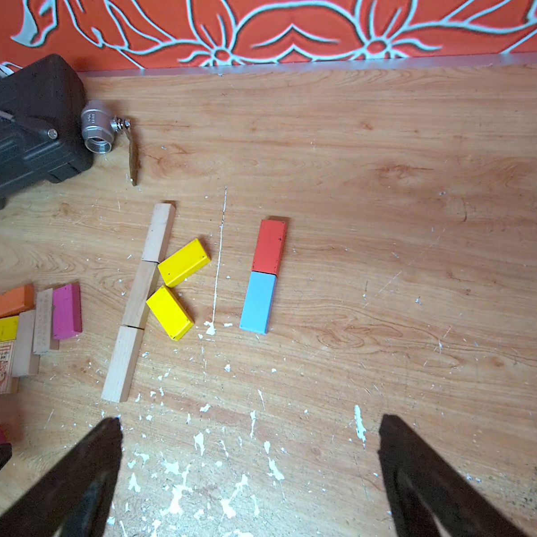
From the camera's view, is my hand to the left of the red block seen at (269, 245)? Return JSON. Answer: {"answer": true}
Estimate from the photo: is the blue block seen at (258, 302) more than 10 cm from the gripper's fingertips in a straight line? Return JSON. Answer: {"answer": true}
